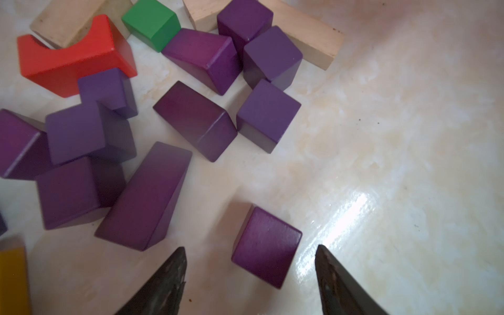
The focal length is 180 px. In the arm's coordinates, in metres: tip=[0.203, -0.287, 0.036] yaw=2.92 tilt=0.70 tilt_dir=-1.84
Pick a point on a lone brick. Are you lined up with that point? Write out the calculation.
Lone brick: at (265, 247)
Spot straight below the gripper: (248, 253)
Offset right in the picture ≈ 0.008 m
Offset up in the picture ≈ 0.004 m
Picture right, in the arm's axes = (cos(yaw), sin(yaw)) = (cos(2.92), sin(2.92)) = (-0.976, 0.220)
Picture up, in the arm's axes = (-sin(yaw), cos(yaw)) = (-0.220, -0.976)
Move = offset right × picture right + offset up × picture up = 0.008 × (-0.976, 0.220) + 0.004 × (-0.220, -0.976) = (-0.009, -0.002) m
Target = tip + move = (0.203, -0.287) + (-0.009, -0.002) = (0.194, -0.289) m
Distance to move = √((-0.009)² + (-0.002)²) = 0.009 m
Lined up (within 0.02 m)? 0.009 < 0.02, so yes
